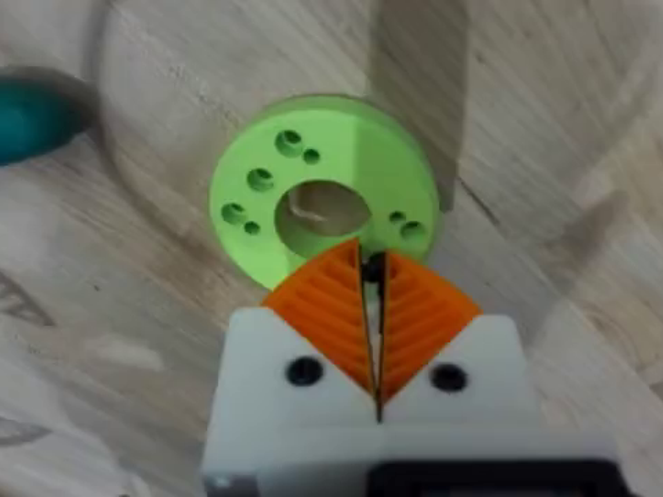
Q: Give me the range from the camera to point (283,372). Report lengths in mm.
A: It's roughly 144 mm from the lens.
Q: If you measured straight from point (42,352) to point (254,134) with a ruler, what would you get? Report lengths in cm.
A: The distance is about 19 cm.
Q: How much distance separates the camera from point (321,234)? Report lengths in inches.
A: Looks like 8 in.
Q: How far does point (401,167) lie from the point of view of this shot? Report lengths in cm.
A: Approximately 18 cm.
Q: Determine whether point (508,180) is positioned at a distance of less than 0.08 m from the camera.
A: No
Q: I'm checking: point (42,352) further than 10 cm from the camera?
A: Yes
